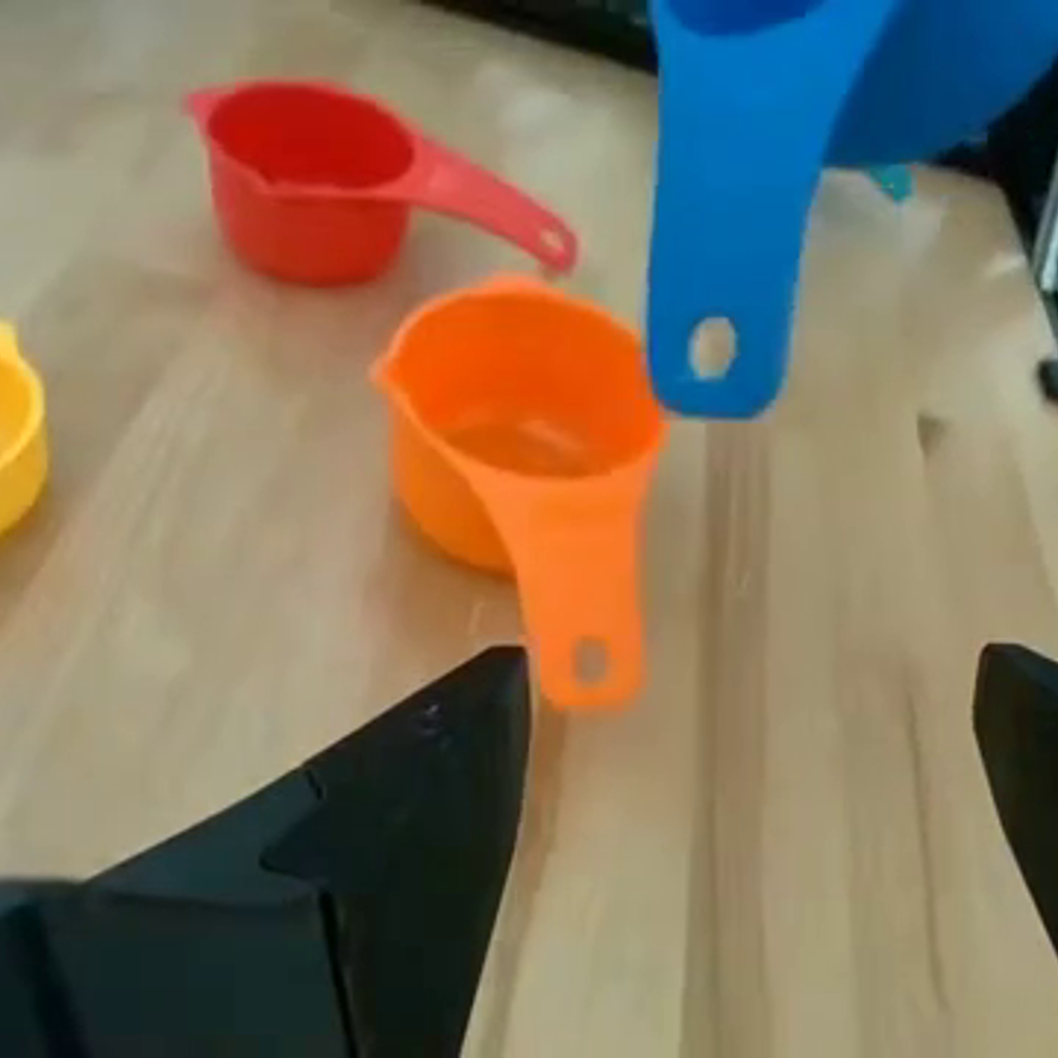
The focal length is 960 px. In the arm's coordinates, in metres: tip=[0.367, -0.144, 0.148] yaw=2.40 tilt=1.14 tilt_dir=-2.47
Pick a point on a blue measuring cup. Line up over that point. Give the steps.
Blue measuring cup: pixel (806, 83)
Spot straight below the gripper: below the image
Offset right in the image: about 0.001 m
Offset up in the image: about 0.092 m
Image right, in the arm's axes = (cos(yaw), sin(yaw)) = (cos(2.40), sin(2.40)) = (-0.737, 0.675)
Image up, in the arm's axes = (-sin(yaw), cos(yaw)) = (-0.675, -0.737)
Move = offset right * image right + offset up * image up = 0.001 * (-0.737, 0.675) + 0.092 * (-0.675, -0.737) = (-0.063, -0.067) m
Goal = tip + move = (0.367, -0.144) + (-0.063, -0.067) = (0.304, -0.211) m
Distance to move = sqrt((-0.063)^2 + (-0.067)^2) = 0.092 m
Lined up before the move (within 0.02 m)? 0.092 >= 0.02, so no
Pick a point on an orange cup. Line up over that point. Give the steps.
Orange cup: pixel (512, 368)
Spot straight below the gripper: below the image
Offset right in the image: about -0.028 m
Offset up in the image: about 0.195 m
Image right, in the arm's axes = (cos(yaw), sin(yaw)) = (cos(2.40), sin(2.40)) = (-0.737, 0.675)
Image up, in the arm's axes = (-sin(yaw), cos(yaw)) = (-0.675, -0.737)
Move = offset right * image right + offset up * image up = -0.028 * (-0.737, 0.675) + 0.195 * (-0.675, -0.737) = (-0.111, -0.163) m
Goal = tip + move = (0.367, -0.144) + (-0.111, -0.163) = (0.256, -0.307) m
Distance to move = sqrt((-0.111)^2 + (-0.163)^2) = 0.197 m
Lined up before the move (within 0.02 m)? 0.197 >= 0.02, so no
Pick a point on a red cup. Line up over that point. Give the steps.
Red cup: pixel (321, 166)
Spot straight below the gripper: below the image
Offset right in the image: about -0.115 m
Offset up in the image: about 0.302 m
Image right, in the arm's axes = (cos(yaw), sin(yaw)) = (cos(2.40), sin(2.40)) = (-0.737, 0.675)
Image up, in the arm's axes = (-sin(yaw), cos(yaw)) = (-0.675, -0.737)
Move = offset right * image right + offset up * image up = -0.115 * (-0.737, 0.675) + 0.302 * (-0.675, -0.737) = (-0.119, -0.300) m
Goal = tip + move = (0.367, -0.144) + (-0.119, -0.300) = (0.248, -0.444) m
Distance to move = sqrt((-0.119)^2 + (-0.300)^2) = 0.323 m
Lined up before the move (within 0.02 m)? 0.323 >= 0.02, so no
